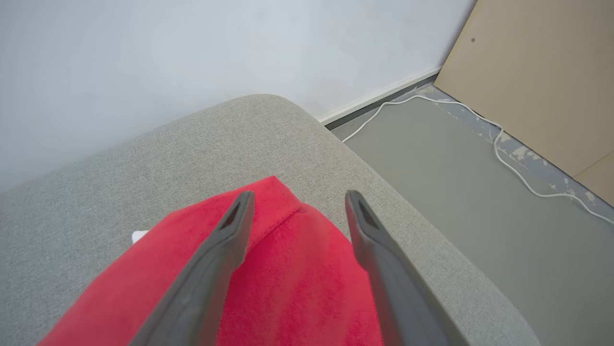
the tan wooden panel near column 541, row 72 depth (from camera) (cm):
62.7
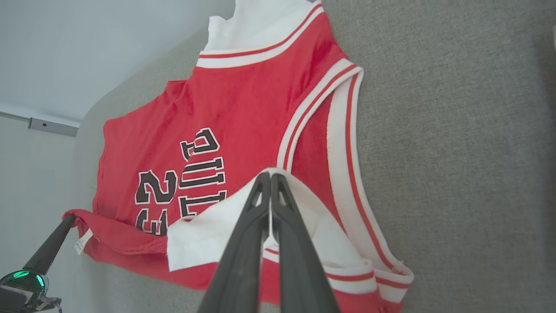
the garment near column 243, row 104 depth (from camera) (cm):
20.5
